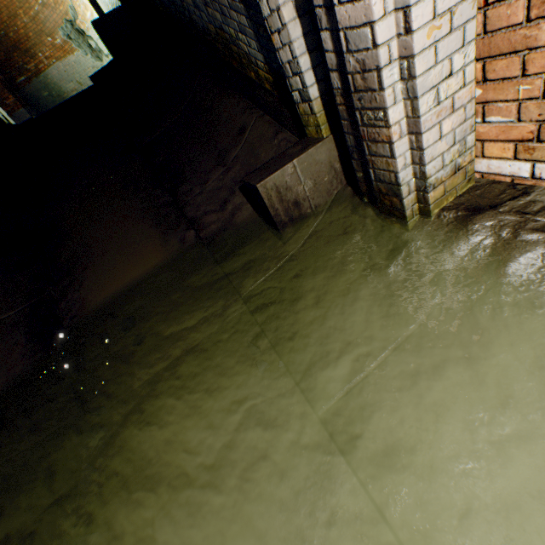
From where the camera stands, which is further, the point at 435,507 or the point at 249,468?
the point at 249,468

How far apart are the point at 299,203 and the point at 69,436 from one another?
8.44 ft

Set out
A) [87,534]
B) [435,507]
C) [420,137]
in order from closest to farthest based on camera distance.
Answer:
[435,507] → [420,137] → [87,534]

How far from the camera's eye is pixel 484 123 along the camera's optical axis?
4.76ft

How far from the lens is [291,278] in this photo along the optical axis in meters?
2.27

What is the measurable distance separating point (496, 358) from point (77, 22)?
1525 centimetres

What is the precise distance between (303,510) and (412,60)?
6.75ft

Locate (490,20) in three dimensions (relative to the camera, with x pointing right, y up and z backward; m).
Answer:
(0.95, 1.10, -1.19)

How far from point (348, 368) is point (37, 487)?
2280 mm

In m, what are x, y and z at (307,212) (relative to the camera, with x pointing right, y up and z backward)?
(0.30, 0.51, -2.31)

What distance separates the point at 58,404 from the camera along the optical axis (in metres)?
2.32

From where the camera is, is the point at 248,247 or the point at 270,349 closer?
the point at 270,349

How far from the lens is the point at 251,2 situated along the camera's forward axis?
87.5 inches

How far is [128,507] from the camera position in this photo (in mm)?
1639

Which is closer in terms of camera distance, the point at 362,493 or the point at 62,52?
the point at 362,493

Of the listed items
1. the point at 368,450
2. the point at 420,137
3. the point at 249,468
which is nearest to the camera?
the point at 368,450

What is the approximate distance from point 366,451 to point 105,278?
2962 mm

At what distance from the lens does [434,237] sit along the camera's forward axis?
1.58 meters

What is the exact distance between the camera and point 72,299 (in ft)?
9.66

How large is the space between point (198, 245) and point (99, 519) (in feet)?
7.26

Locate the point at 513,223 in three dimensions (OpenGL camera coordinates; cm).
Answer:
(116, 24, -132)

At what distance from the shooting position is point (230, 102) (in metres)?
3.28

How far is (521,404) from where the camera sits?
1.05m
